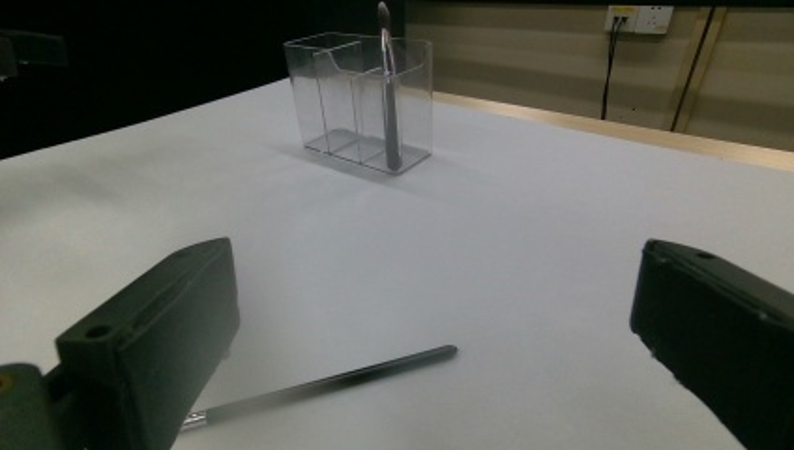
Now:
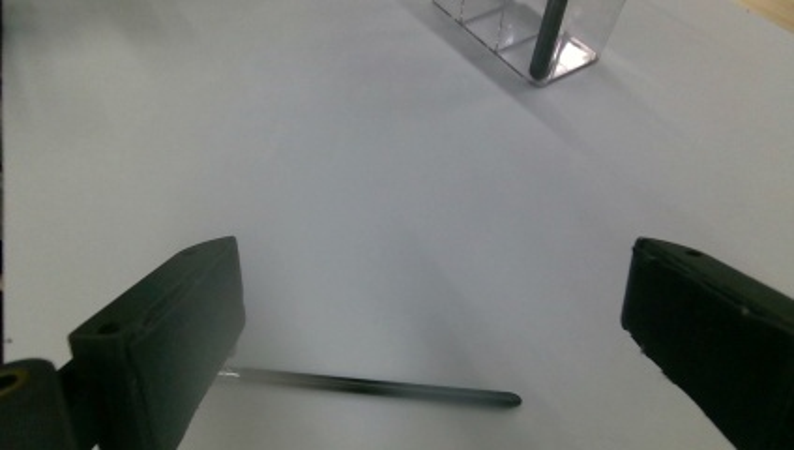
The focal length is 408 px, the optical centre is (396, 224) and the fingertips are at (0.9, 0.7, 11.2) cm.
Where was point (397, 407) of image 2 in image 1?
[370, 389]
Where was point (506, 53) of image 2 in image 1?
[368, 162]
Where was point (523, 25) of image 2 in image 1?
[374, 146]
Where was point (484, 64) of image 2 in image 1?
[354, 172]
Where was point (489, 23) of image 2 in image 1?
[350, 150]
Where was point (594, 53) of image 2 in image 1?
[427, 151]
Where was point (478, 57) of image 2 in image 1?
[349, 169]
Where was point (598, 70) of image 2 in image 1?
[434, 159]
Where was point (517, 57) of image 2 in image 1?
[377, 161]
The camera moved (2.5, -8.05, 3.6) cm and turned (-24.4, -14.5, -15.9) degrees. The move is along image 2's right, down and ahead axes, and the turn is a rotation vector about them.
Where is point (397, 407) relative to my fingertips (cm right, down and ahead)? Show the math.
Same point in image 1: (370, 389)
Lens distortion: small
Corrected for the turn = (370, 389) rotated by (24.4, 14.5, 15.9) degrees = (454, 210)
Shift in y = 210 - 407 = -197 px
Pixels from centre = 210 - 224 = -14 px
Depth = (focal length · move down - pixels from centre · move ahead) / shift = (408 · (-8.05) - (-14) · 3.6) / (-197) = (-3284.4 - (-50.4)) / (-197) = -3234 / (-197) = 16.4 cm
Right of the camera = (x - centre x) · depth / focal length = (397 - 396) · 16.4 / 408 = 0.0 cm
Down from the camera = (y - centre y) · depth / focal length = (407 - 224) · 16.4 / 408 = 7.4 cm
From the fingertips = (right, down, depth) - fingertips = (0.0, 7.4, 16.4) - (0.9, 0.7, 11.2) = (-0.9, 6.7, 5.2) cm
If I closed now, would that point be between the fingertips? no
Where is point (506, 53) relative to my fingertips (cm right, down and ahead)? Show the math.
Same point in image 1: (368, 162)
Lens distortion: small
Corrected for the turn = (368, 162) rotated by (24.4, 14.5, 15.9) degrees = (527, -34)
Shift in y = -34 - 53 = -87 px
Pixels from centre = -34 - 224 = -258 px
Depth = (focal length · move down - pixels from centre · move ahead) / shift = (408 · (-8.05) - (-258) · 3.6) / (-87) = (-3284.4 - (-928.8)) / (-87) = -2355.6 / (-87) = 27.1 cm
Right of the camera = (x - centre x) · depth / focal length = (506 - 396) · 27.1 / 408 = 7.3 cm
Down from the camera = (y - centre y) · depth / focal length = (53 - 224) · 27.1 / 408 = -11.4 cm
From the fingertips = (right, down, depth) - fingertips = (7.3, -11.4, 27.1) - (0.9, 0.7, 11.2) = (6.4, -12.1, 15.9) cm
If I closed now, would that point be between the fingertips? no
